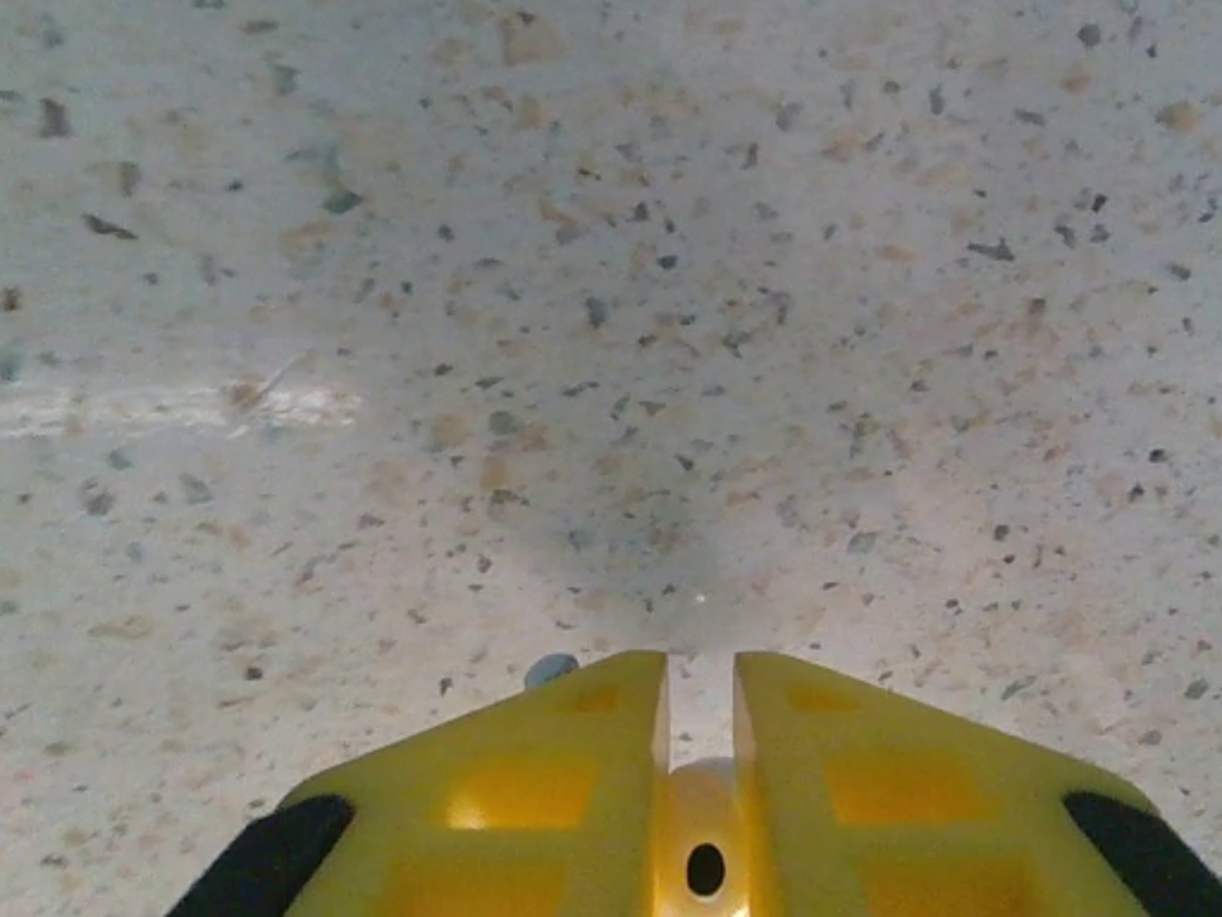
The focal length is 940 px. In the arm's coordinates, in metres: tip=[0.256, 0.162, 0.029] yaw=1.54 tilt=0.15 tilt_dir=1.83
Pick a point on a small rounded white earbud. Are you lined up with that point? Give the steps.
Small rounded white earbud: pixel (705, 846)
Where the gripper would land: (676, 578)
Error right in the image ≈ -0.002 m
Error up in the image ≈ -0.007 m
Image right, in the arm's axes = (cos(yaw), sin(yaw)) = (cos(1.54), sin(1.54)) = (0.031, 1.000)
Image up, in the arm's axes = (-sin(yaw), cos(yaw)) = (-1.000, 0.031)
Move = error right × image right + error up × image up = -0.002 × (0.031, 1.000) + (-0.007) × (-1.000, 0.031) = (0.007, -0.002) m
Target = tip + move = (0.256, 0.162) + (0.007, -0.002) = (0.263, 0.160) m
Length of the move = √(0.007² + (-0.002)²) = 0.007 m
Lined up (within 0.02 m)? 0.007 < 0.02, so yes
